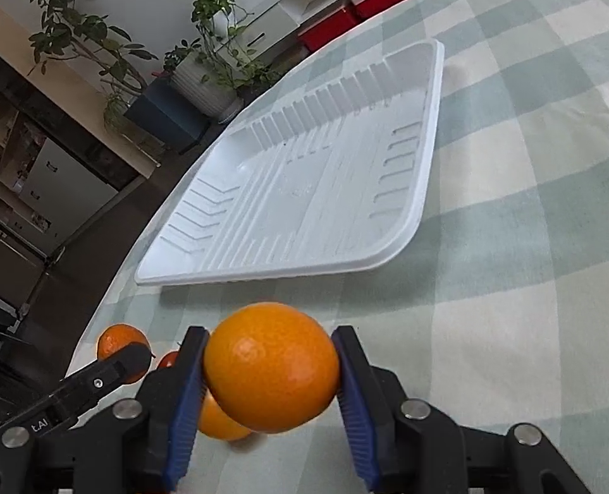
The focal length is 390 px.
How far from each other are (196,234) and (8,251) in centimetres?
552.1

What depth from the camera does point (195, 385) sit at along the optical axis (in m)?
0.094

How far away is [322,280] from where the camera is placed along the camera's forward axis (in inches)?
8.50

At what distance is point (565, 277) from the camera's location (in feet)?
0.408

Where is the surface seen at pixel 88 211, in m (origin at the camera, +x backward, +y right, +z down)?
(-3.664, -2.287, -0.376)

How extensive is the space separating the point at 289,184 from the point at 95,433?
264mm

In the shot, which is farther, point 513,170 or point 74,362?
point 74,362

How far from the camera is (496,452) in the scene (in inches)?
2.73

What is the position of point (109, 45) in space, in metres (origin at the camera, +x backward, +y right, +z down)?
(-2.136, -1.299, -1.378)

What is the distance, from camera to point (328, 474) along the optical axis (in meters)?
0.143

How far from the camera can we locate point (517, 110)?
0.187 meters

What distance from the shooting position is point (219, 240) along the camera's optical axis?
335 mm

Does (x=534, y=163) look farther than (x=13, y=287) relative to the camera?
No

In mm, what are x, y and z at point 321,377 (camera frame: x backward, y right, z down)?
(-98, 5, 34)

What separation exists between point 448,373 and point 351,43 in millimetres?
407

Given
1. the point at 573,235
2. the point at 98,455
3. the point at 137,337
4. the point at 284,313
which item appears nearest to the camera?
the point at 98,455

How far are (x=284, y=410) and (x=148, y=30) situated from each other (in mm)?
2784

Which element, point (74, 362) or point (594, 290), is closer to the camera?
point (594, 290)

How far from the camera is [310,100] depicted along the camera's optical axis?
32.9cm

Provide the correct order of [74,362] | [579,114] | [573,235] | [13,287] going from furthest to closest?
[13,287] > [74,362] > [579,114] > [573,235]

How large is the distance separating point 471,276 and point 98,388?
19.6cm

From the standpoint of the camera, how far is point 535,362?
116mm
